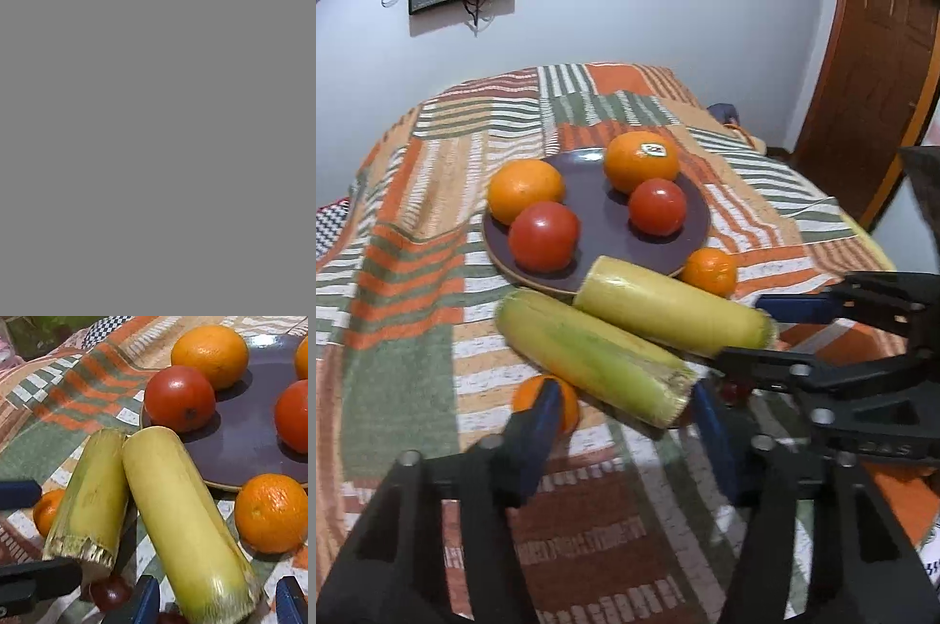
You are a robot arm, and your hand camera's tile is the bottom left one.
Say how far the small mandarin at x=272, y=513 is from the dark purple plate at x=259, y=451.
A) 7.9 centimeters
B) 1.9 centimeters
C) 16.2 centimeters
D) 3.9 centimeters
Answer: A)
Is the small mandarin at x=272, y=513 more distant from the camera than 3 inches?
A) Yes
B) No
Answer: A)
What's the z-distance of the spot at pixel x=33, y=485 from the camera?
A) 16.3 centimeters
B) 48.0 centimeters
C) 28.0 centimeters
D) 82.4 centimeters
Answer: A)
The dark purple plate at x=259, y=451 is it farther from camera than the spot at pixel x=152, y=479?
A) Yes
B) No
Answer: A)
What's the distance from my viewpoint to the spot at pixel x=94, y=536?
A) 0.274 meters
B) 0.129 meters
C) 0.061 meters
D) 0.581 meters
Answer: B)
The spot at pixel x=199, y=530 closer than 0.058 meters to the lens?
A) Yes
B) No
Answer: B)
